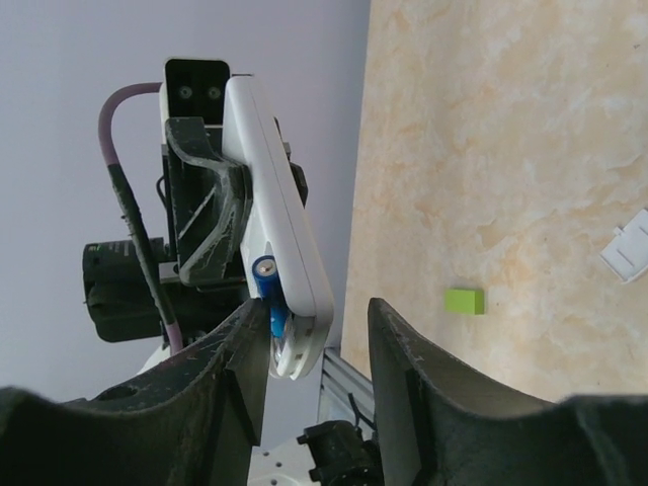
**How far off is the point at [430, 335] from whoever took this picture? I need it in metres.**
0.540

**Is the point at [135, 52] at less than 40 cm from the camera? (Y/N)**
N

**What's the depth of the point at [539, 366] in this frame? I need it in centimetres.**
39.4

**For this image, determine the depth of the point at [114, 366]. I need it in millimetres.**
687

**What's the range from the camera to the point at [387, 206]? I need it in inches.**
25.7

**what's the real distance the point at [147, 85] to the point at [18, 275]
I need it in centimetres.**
48.2

